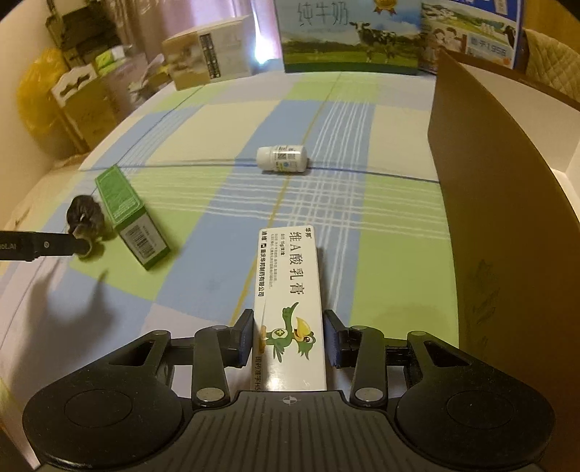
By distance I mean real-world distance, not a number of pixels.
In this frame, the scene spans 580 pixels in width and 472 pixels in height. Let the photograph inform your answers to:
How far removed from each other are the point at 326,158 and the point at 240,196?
100mm

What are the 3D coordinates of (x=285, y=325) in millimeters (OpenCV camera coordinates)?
(-1, 36, 129)

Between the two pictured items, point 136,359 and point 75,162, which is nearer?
point 136,359

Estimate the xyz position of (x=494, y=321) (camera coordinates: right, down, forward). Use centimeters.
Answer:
(10.4, 3.5, 10.5)

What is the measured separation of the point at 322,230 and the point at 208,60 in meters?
0.49

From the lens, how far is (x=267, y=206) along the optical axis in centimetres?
24.3

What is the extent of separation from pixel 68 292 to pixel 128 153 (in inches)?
9.91

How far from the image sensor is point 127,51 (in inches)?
37.37

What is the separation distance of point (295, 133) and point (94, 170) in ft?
1.10

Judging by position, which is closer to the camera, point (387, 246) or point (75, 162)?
point (387, 246)

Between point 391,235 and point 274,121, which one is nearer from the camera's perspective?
point 391,235

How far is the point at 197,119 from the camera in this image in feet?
1.26

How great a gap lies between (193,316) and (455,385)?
0.17 m

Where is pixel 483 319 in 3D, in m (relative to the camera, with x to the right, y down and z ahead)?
(0.107, 0.037, 0.118)

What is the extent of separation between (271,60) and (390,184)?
529 millimetres

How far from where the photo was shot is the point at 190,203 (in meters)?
0.26

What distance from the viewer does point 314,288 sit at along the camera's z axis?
14.0 cm

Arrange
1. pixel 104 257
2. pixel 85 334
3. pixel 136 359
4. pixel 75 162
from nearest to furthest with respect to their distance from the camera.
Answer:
1. pixel 136 359
2. pixel 85 334
3. pixel 104 257
4. pixel 75 162

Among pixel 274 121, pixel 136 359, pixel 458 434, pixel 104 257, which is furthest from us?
pixel 274 121

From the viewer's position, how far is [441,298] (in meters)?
0.17

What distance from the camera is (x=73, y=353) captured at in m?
0.17

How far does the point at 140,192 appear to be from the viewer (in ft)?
0.94

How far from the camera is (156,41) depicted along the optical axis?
3.849ft
